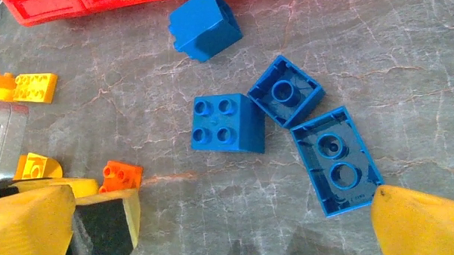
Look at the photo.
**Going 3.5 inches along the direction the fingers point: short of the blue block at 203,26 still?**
Yep.

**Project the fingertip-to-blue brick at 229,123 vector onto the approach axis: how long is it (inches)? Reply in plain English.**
The blue brick at 229,123 is 2.8 inches ahead.

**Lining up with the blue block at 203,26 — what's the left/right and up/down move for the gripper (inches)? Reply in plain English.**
The move is 0.5 inches to the left and 0.9 inches up.

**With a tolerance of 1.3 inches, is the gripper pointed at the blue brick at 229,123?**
Yep.

